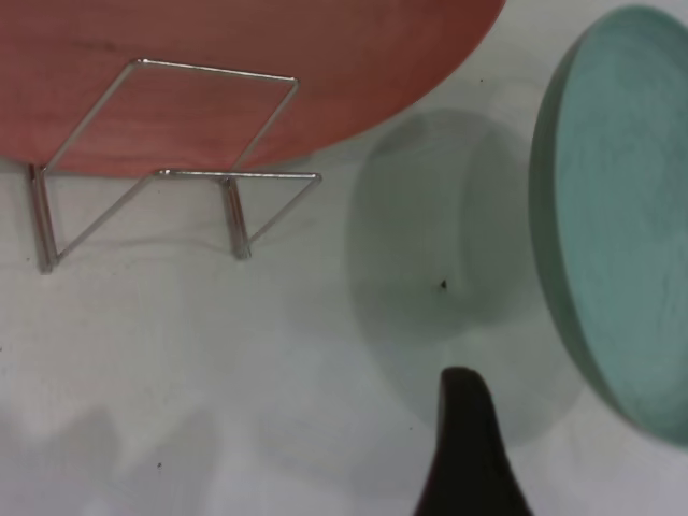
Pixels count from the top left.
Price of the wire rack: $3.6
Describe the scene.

A thin metal wire rack stands on a pale, speckled surface, next to part of a large reddish-pink rounded object. A pale green, round-edged object is at the right, casting a soft shadow. A blurry black finger-like shape pokes up from the bottom edge.

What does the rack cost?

The rack costs $3.6.

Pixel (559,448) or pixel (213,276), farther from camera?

pixel (559,448)

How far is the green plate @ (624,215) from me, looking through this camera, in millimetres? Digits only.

344

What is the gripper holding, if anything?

Nothing that can be clearly seen

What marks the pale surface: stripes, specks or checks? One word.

Specks

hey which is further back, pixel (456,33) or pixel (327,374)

pixel (327,374)

